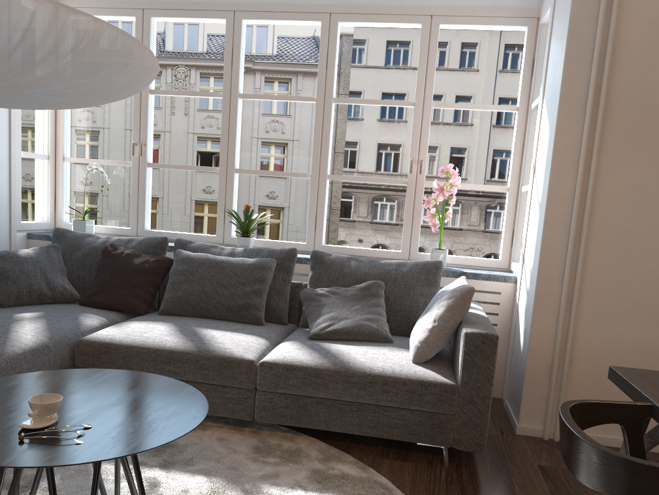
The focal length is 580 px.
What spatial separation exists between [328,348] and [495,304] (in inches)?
55.2

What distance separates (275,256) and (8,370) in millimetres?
1655

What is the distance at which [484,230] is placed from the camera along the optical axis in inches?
2172

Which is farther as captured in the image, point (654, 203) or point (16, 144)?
point (16, 144)

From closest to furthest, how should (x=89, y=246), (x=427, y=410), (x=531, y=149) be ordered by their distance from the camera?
(x=427, y=410) → (x=89, y=246) → (x=531, y=149)

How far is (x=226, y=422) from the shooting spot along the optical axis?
2.95m

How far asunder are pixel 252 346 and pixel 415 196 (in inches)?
69.1

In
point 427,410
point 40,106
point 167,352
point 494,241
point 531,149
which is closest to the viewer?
point 40,106

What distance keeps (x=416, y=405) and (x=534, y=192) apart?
1523 millimetres

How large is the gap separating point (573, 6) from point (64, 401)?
2899 mm

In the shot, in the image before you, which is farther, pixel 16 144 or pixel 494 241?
pixel 494 241

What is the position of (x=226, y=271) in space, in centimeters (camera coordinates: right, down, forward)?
(-62, 15, 350)

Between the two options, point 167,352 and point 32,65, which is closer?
point 32,65

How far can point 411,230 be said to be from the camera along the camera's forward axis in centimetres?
410

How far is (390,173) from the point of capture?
58.5m

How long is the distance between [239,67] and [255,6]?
42cm

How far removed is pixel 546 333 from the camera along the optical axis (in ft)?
10.0

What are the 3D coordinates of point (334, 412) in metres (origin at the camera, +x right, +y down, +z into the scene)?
(0.02, 0.78, 2.68)

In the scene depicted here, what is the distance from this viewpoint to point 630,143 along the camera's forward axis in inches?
116

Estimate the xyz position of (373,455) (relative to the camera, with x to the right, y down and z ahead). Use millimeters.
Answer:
(209, 991, 2693)

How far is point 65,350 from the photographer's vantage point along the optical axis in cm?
286

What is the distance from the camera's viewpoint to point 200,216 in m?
62.1

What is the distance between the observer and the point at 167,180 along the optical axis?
6251cm
